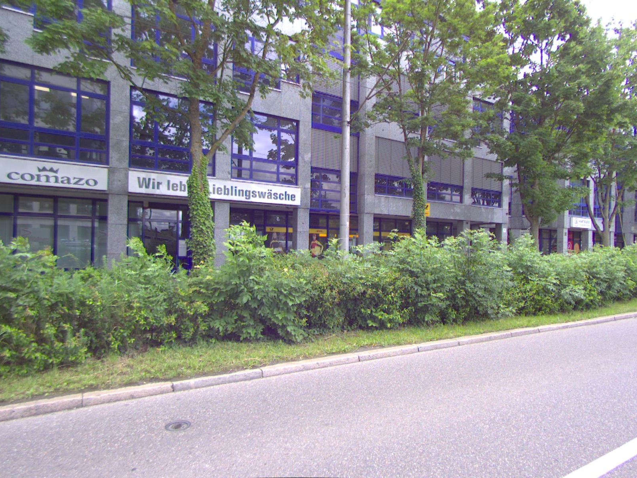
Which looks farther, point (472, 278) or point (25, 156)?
point (25, 156)

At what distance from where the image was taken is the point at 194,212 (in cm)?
1051

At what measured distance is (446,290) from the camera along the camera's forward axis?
7.73 meters

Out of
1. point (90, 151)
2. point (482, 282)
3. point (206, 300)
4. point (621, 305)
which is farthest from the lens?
point (90, 151)

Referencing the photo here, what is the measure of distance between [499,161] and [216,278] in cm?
2082

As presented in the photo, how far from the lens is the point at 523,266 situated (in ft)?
32.3

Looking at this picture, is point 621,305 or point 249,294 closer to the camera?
point 249,294

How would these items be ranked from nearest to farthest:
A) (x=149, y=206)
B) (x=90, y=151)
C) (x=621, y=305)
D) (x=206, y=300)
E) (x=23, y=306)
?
(x=23, y=306), (x=206, y=300), (x=621, y=305), (x=90, y=151), (x=149, y=206)

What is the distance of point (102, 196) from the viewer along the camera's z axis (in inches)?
602

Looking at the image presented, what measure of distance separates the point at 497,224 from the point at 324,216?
1198 centimetres

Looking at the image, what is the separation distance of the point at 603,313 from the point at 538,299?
5.39 ft

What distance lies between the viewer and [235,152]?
15.7 meters

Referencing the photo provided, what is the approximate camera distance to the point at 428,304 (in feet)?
23.4

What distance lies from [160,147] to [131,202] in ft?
11.3

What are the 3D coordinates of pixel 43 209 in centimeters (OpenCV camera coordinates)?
(-1026, -105, 1419)

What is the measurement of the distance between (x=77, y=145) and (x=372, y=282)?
36.8ft

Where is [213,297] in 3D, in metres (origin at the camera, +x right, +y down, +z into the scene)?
(-1.48, 0.79, 5.45)

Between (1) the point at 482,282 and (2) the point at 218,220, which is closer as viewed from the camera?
(1) the point at 482,282

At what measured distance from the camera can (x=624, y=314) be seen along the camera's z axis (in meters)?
10.1

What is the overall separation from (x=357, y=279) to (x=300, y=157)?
1141cm

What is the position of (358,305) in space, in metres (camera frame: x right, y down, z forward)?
(0.70, 1.11, 6.85)

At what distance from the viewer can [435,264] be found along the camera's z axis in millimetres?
7727

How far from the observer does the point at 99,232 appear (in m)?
15.2
